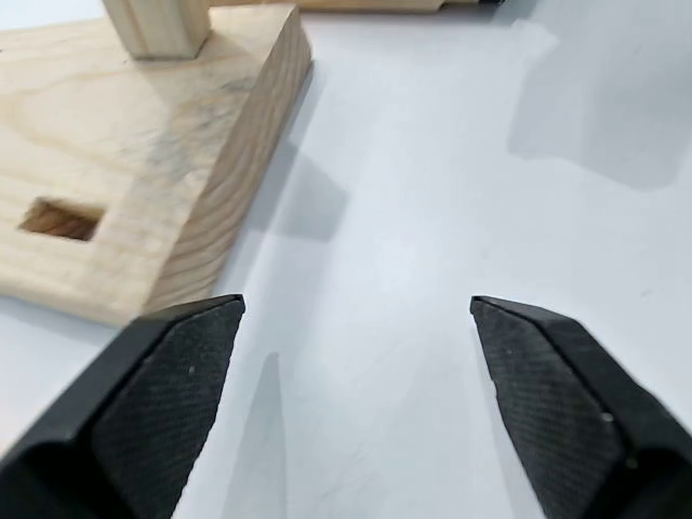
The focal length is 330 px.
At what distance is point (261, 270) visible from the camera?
121mm

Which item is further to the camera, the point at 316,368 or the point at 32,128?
the point at 32,128

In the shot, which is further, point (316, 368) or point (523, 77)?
point (523, 77)

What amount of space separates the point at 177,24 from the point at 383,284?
126mm

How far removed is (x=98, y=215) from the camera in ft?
0.376

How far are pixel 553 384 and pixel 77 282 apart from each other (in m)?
0.129

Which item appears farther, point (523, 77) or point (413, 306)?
point (523, 77)

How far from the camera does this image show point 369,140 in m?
0.140

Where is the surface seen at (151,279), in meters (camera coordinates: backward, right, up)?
(-0.095, -0.059, 0.001)

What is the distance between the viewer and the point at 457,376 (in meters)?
0.099

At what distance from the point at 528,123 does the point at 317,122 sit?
0.089 m

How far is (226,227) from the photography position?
4.78 inches

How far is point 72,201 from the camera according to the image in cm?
11.5

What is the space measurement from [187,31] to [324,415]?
15.2 centimetres

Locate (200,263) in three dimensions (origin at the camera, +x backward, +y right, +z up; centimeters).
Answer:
(-11.1, -5.2, 0.7)

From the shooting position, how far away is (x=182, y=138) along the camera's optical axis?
0.117 meters

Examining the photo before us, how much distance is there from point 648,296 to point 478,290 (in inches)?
1.96

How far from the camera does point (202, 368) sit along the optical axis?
76 millimetres

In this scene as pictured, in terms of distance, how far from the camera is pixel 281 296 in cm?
11.7

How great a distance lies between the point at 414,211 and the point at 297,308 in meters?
0.057

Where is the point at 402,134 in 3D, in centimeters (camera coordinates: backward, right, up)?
(-14.0, 2.1, 6.3)
